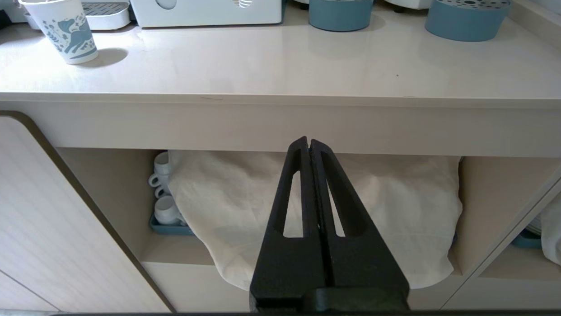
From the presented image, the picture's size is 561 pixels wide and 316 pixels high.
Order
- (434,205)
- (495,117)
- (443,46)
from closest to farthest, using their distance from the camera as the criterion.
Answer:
(495,117) → (443,46) → (434,205)

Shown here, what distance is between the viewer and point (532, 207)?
20.03 inches

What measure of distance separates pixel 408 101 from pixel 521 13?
1.219ft

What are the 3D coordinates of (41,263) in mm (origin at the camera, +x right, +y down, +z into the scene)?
(-611, 270, 751)

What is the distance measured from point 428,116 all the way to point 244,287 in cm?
60.3

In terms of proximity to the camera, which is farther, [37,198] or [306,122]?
[37,198]

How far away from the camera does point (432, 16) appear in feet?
1.673

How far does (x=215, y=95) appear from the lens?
389 mm

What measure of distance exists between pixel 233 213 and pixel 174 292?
1.181 feet

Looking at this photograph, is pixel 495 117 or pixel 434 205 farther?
pixel 434 205

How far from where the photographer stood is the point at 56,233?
648 millimetres

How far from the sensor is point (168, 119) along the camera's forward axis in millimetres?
424

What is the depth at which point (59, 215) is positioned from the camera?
60.2cm

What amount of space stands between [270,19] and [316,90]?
25.3 centimetres

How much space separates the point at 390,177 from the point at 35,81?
658 mm

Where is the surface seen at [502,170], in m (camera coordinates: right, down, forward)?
(0.433, 0.025, 0.565)

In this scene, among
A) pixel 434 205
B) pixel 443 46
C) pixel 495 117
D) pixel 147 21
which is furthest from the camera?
pixel 434 205

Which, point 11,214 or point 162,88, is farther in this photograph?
point 11,214

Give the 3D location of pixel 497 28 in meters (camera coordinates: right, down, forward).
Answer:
(0.364, -0.217, 0.486)

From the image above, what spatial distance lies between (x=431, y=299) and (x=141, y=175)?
834 millimetres

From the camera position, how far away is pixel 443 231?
692mm

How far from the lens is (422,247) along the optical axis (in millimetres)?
705

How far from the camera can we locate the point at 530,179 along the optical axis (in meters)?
0.495
